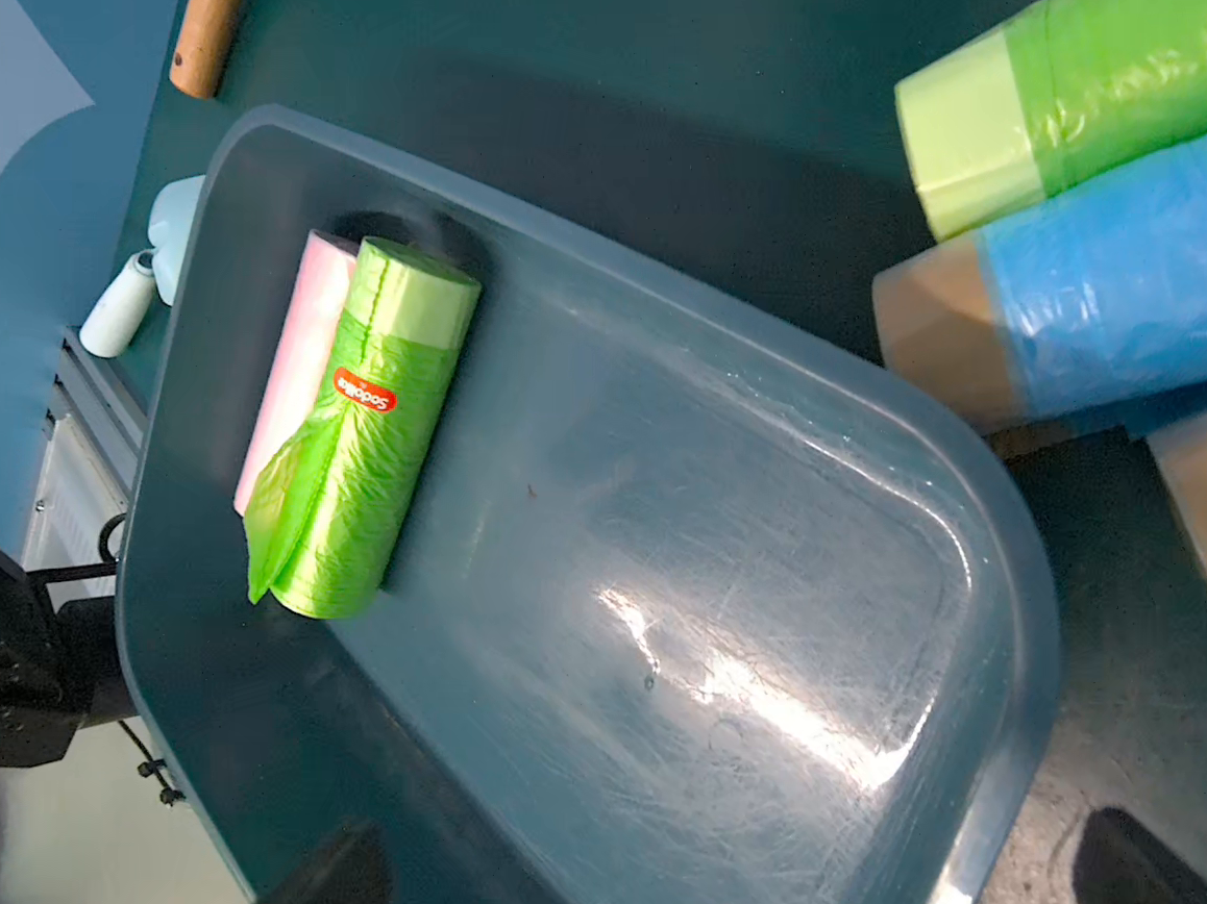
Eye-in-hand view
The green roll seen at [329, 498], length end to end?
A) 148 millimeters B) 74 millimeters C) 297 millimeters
A
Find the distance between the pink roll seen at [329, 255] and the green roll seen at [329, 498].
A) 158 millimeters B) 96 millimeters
B
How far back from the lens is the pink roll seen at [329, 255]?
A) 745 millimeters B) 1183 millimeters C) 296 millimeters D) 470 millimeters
C
